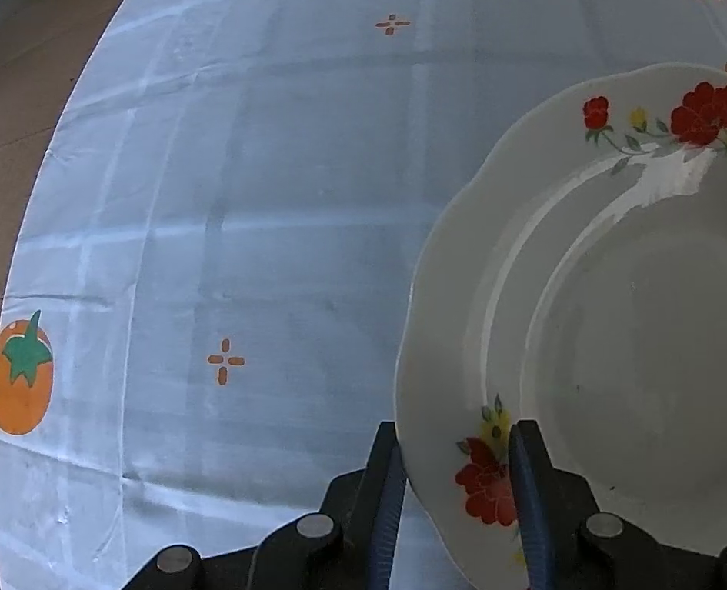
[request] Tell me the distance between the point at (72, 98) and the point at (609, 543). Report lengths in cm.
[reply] I get 45.6 centimetres.
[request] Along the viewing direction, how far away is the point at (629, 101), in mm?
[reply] That's 102 millimetres.
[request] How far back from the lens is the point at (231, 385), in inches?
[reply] It's 8.5 inches away.
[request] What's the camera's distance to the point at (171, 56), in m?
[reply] It's about 0.307 metres away.
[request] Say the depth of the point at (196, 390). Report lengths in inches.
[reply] 8.7 inches from the camera.
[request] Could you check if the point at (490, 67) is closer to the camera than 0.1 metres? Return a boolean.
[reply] false
